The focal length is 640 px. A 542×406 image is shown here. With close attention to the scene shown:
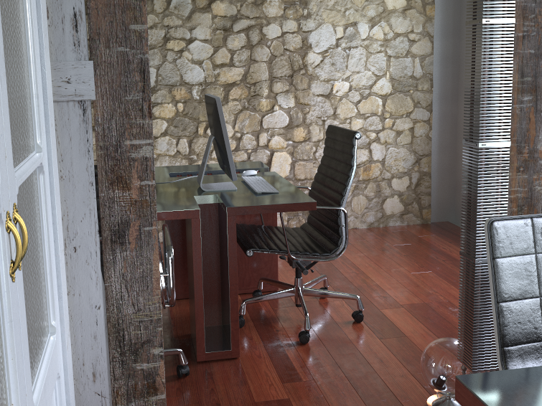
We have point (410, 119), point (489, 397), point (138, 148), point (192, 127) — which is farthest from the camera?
point (410, 119)

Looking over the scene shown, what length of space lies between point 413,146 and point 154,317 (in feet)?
12.0

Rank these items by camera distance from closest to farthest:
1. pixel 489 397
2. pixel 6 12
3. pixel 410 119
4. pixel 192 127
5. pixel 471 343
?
pixel 6 12, pixel 489 397, pixel 471 343, pixel 192 127, pixel 410 119

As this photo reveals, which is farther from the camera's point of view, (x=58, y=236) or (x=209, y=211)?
(x=209, y=211)

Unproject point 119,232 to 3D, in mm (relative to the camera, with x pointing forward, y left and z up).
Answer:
(2017, 484, -93)

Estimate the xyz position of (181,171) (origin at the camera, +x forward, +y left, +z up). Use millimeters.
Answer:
(3875, 546, 196)

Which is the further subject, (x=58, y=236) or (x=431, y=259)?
(x=431, y=259)

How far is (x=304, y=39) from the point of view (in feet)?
16.1

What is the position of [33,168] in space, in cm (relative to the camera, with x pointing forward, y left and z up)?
(133, 51, 7)

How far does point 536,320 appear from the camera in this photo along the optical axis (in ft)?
6.12

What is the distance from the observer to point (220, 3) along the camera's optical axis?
470 cm

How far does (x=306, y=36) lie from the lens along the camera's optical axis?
491 centimetres

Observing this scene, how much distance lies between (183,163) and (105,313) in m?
2.91

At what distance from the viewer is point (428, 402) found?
262 centimetres

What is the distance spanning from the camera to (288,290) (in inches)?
137

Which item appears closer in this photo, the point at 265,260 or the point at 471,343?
the point at 471,343

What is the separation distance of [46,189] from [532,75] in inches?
61.9

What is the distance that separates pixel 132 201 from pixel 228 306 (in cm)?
115

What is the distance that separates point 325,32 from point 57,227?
3733mm

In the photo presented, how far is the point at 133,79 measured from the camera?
193 cm

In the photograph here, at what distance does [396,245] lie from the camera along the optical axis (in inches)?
190

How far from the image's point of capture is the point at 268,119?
16.3 feet

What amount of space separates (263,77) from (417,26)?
51.7 inches
